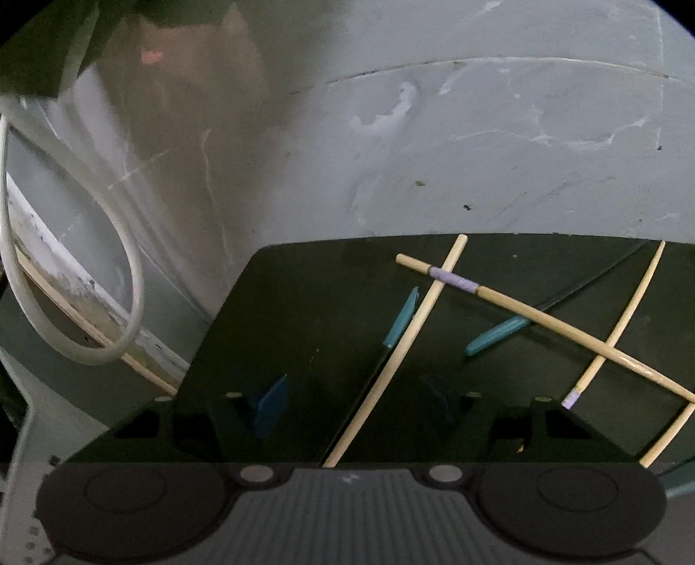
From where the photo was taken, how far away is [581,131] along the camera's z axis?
150 mm

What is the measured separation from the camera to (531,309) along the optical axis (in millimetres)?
180

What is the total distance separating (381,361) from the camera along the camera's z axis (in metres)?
0.204

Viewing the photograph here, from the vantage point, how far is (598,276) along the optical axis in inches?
7.22

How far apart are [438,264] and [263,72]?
19.7cm

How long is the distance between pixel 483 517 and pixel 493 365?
0.489 feet

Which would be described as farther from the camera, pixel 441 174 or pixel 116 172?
pixel 116 172

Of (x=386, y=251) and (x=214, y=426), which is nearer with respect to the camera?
(x=214, y=426)

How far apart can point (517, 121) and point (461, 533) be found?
21.9cm

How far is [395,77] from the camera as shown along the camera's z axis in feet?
0.550

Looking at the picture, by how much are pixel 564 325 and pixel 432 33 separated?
7.59 inches

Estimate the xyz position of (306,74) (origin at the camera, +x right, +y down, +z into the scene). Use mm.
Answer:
(-32, -158, 178)

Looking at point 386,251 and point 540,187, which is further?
point 386,251

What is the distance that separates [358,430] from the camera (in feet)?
0.586

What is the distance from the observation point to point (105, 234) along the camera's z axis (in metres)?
0.364

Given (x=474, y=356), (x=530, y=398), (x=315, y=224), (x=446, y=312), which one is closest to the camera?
(x=530, y=398)

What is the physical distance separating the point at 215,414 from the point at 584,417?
6.94 inches

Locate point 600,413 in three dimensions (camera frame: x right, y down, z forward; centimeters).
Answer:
(13.7, 6.0, 13.3)

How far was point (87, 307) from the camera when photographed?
355 mm

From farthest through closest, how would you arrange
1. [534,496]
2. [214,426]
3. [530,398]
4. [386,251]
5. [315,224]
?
[315,224]
[386,251]
[530,398]
[214,426]
[534,496]

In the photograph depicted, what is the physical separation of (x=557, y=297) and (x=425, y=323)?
95mm

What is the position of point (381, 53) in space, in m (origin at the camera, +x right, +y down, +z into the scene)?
(0.018, -0.157, 0.156)

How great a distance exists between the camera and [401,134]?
201 millimetres
